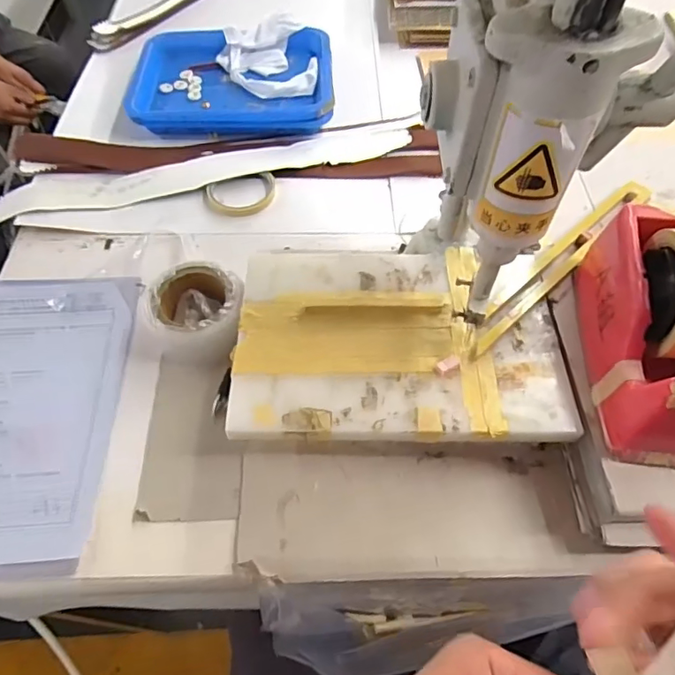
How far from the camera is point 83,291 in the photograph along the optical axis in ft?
1.902

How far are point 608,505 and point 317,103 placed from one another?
598 millimetres

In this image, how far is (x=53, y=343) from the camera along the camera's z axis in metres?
0.549

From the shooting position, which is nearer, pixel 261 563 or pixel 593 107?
pixel 593 107

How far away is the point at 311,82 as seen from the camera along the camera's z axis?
735mm

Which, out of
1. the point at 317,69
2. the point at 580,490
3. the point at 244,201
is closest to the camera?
the point at 580,490

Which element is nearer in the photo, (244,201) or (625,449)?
(625,449)

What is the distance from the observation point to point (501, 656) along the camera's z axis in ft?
0.810

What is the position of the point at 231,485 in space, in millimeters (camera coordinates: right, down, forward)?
(-95, 132, 464)

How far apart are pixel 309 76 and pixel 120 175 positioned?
29.7cm

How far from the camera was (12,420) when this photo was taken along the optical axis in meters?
0.502

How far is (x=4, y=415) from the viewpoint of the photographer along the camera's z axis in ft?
1.653

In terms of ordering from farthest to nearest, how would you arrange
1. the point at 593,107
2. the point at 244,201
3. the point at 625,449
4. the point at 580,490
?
the point at 244,201 → the point at 580,490 → the point at 625,449 → the point at 593,107

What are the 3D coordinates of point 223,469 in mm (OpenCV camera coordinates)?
(-104, 120, 471)

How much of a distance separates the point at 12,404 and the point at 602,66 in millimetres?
555

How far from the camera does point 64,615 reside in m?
0.643

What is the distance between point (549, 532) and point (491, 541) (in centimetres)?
5.1

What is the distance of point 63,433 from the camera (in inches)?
19.38

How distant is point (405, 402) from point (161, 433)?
0.233 m

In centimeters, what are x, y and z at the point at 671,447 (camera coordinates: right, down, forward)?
(25.0, 8.3, 38.9)

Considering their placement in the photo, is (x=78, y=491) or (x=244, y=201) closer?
(x=78, y=491)

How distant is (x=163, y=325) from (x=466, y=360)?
290 millimetres

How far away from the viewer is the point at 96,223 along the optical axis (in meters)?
0.632
